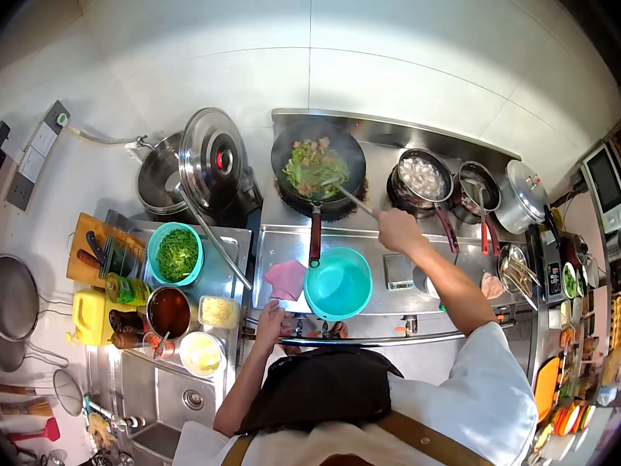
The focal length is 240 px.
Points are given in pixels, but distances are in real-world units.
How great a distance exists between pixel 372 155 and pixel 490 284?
77.4cm

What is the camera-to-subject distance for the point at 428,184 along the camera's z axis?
82.3 centimetres

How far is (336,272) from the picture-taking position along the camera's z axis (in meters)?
0.818

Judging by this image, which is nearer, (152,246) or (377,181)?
(152,246)

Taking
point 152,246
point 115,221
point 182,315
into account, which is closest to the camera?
point 182,315

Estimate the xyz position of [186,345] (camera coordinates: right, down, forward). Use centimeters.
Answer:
(-41.7, 37.8, 65.9)

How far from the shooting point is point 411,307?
31.97 inches

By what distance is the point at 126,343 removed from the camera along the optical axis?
54.1 centimetres

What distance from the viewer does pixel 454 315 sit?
376 millimetres

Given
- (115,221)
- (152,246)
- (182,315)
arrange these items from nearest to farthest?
(182,315), (152,246), (115,221)

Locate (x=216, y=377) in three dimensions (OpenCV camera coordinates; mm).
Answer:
(-318, 490, 654)

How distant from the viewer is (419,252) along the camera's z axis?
39.9 centimetres

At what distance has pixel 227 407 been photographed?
38.7 centimetres

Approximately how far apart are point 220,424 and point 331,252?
0.638m

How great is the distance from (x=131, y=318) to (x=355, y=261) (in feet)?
2.536

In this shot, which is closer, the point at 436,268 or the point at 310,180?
the point at 436,268

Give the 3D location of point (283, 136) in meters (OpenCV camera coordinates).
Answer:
(-0.093, -0.343, 0.797)

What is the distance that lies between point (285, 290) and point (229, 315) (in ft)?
0.668

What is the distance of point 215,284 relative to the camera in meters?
0.770

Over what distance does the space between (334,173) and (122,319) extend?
0.883 m

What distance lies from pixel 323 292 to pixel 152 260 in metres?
0.610

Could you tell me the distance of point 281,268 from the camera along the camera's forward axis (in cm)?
81.9

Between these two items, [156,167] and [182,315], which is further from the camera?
[156,167]
